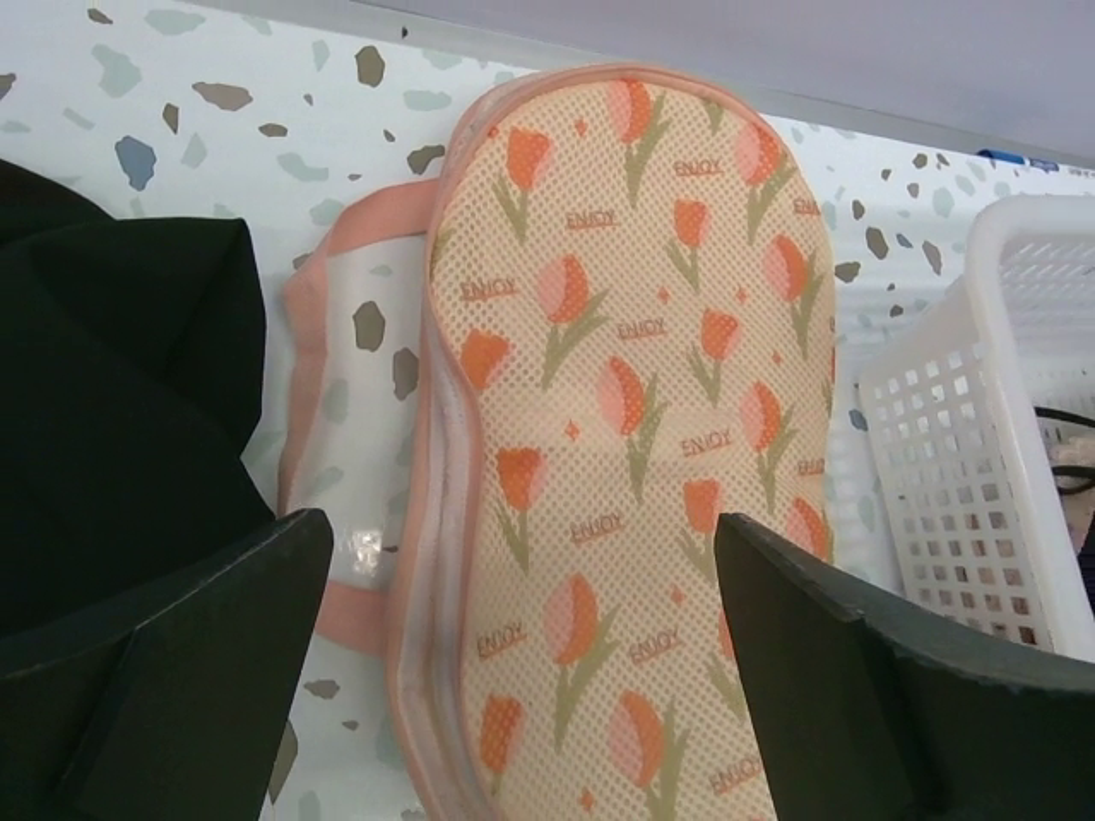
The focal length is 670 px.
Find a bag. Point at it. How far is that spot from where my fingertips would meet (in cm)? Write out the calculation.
Where the fingertips would meet: pixel (521, 526), depth ≈ 14.8 cm
Bag: pixel (625, 368), depth ≈ 25.7 cm
Forward = object depth − fingertip depth = 25.7 − 14.8 = 10.9 cm
Right of the fingertips ≈ 3.4 cm
Down from the fingertips ≈ -4.3 cm
Total distance = √(forward² + right² + down²) = √(10.9² + 3.4² + (-4.3)²) = 12.2 cm
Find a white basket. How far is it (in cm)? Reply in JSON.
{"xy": [1005, 346], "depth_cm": 22.4}
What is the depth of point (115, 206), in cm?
23.9
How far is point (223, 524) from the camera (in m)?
0.195
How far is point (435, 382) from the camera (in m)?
0.236
